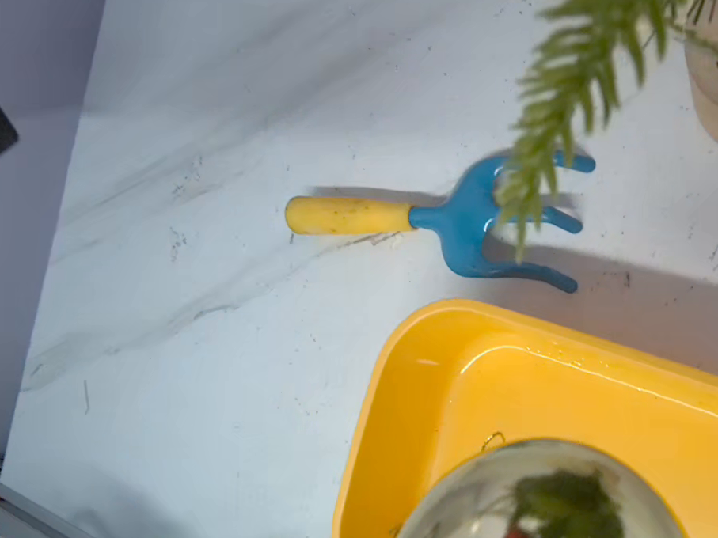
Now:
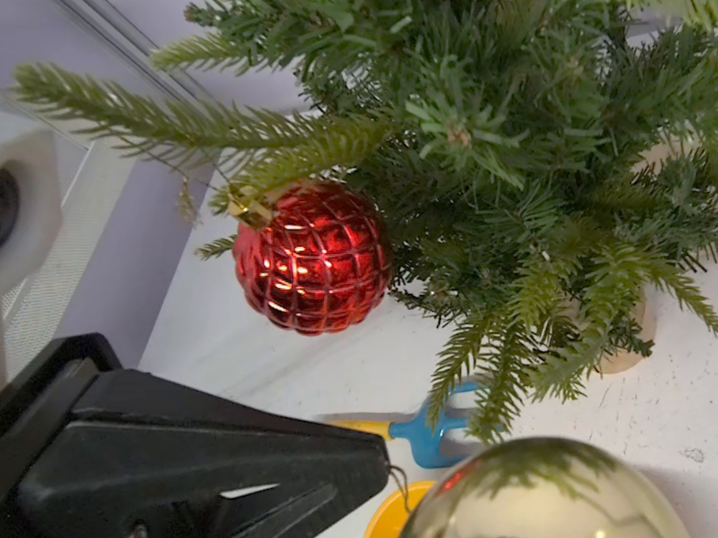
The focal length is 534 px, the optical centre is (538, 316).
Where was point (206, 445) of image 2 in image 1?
moved
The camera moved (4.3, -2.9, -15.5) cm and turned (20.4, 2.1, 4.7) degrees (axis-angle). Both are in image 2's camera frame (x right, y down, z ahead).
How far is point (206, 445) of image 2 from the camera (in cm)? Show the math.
Match in image 1: it moved, so can't triangulate
Depth ≈ 14.4 cm
